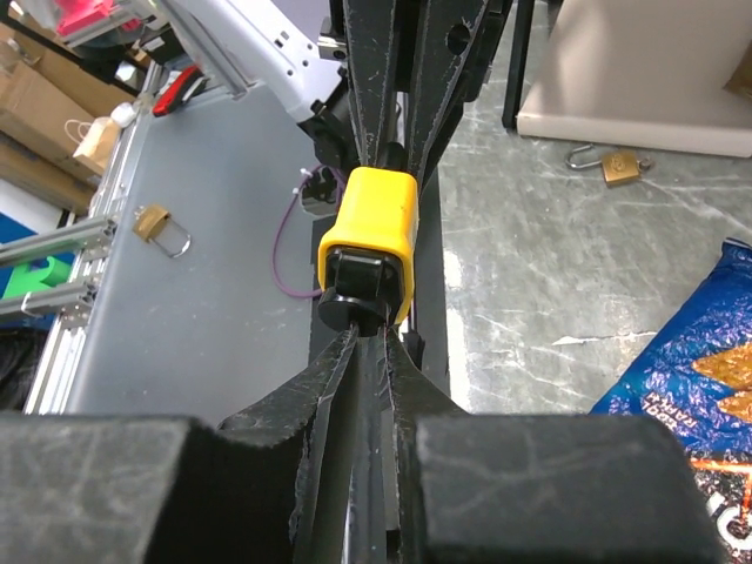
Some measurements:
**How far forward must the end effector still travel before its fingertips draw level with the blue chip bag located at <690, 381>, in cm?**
8.8 centimetres

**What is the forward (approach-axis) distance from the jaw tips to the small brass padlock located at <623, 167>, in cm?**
31.4 centimetres

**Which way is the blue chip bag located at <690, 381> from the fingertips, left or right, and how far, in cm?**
right 24.2 centimetres

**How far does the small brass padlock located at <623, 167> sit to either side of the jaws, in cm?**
right 25.0 centimetres

